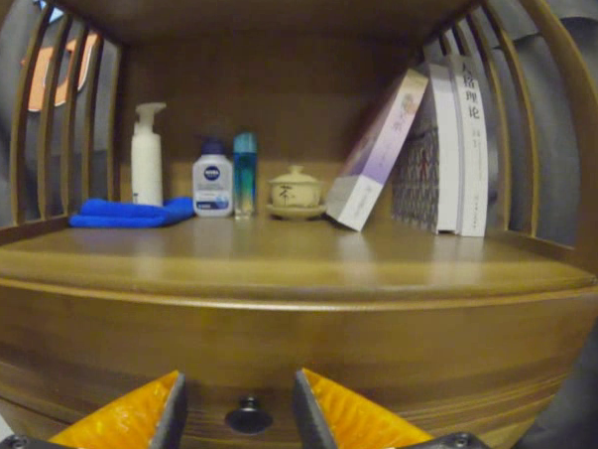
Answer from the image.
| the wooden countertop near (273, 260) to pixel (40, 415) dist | 24.5 cm |
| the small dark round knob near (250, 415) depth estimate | 13.5 cm |
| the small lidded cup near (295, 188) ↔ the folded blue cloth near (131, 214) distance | 21.2 cm |
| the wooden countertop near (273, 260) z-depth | 20.9 cm |
